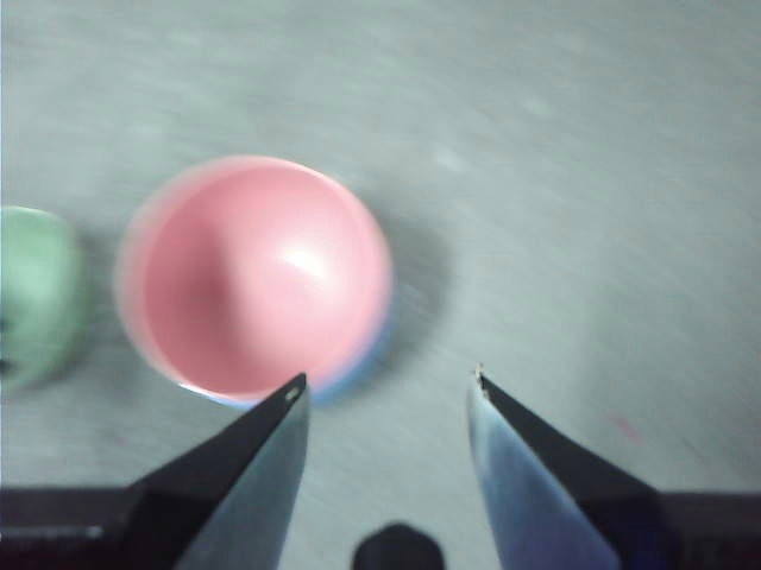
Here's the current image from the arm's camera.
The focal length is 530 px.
the red bowl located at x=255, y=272 left or right of hand	Left
the red bowl camera range	395 millimeters
